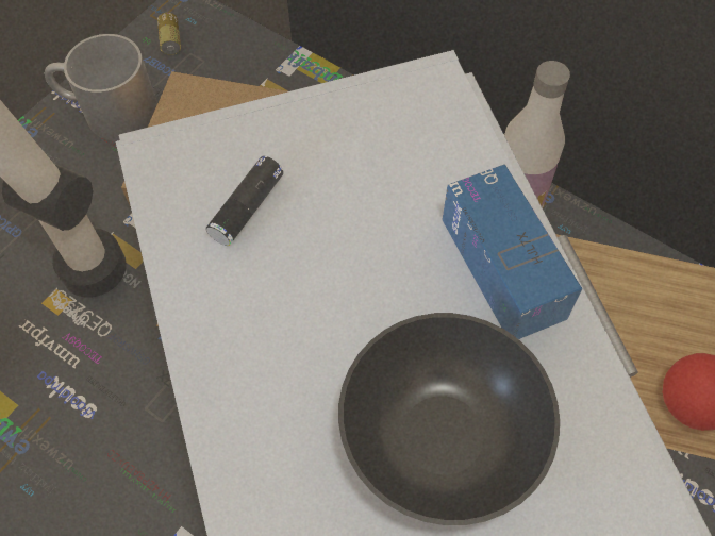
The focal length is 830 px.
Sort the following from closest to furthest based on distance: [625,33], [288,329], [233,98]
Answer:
1. [288,329]
2. [233,98]
3. [625,33]

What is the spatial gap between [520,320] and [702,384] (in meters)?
0.346

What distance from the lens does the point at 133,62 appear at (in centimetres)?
100.0

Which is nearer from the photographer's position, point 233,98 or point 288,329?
point 288,329

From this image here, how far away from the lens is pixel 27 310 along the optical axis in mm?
898

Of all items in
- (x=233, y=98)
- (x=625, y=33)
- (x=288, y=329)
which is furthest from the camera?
(x=625, y=33)

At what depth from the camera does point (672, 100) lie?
1070mm

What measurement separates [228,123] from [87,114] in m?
0.400

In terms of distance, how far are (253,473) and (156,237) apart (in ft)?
0.617

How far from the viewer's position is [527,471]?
48.5 cm

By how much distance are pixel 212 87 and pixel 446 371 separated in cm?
57.3

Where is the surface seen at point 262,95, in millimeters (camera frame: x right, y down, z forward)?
(-112, -203, 974)

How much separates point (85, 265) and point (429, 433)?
49.3 cm

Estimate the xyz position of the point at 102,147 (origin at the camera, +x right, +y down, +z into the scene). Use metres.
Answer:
(-0.307, -0.145, 1.003)

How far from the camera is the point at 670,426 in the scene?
0.828 m

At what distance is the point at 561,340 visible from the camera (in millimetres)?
554

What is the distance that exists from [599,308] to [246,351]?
0.915 feet

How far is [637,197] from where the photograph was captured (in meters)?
1.249

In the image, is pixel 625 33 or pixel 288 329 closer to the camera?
pixel 288 329

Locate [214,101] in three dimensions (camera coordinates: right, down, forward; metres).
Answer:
(-0.167, -0.194, 0.969)

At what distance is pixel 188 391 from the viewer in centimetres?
53.9

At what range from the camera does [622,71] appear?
3.559 feet
